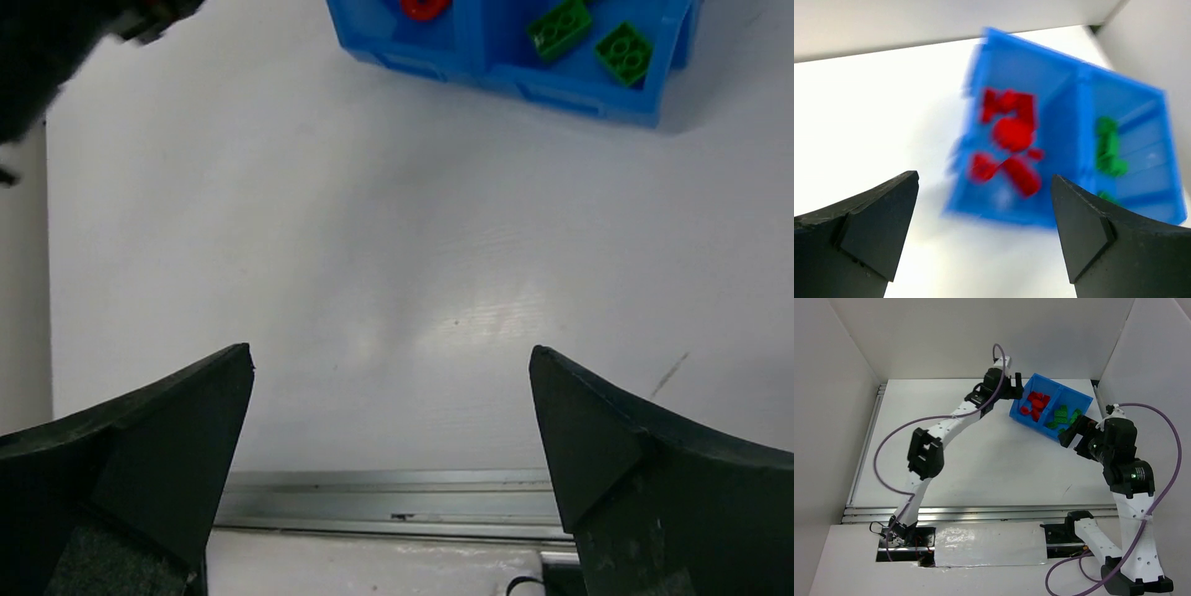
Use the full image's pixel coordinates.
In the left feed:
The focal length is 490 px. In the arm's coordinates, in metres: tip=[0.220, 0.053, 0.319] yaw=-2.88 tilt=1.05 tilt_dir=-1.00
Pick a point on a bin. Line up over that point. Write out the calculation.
Bin: pixel (447, 62)
Going straight down, the gripper lands at: (574, 349)
Error right in the picture ~ -0.086 m
Error up in the picture ~ 0.250 m
Picture right, in the arm's axes = (cos(yaw), sin(yaw)) = (cos(-2.88), sin(-2.88)) = (-0.966, -0.259)
Picture up, in the arm's axes = (-sin(yaw), cos(yaw)) = (0.259, -0.966)
Move = error right * picture right + error up * picture up = -0.086 * (-0.966, -0.259) + 0.250 * (0.259, -0.966) = (0.148, -0.219) m
Target = tip + move = (0.220, 0.053) + (0.148, -0.219) = (0.368, -0.166) m
Length of the move = sqrt(0.148**2 + (-0.219)**2) = 0.264 m
Lined up before moving (within 0.02 m)? 0.264 >= 0.02, so no
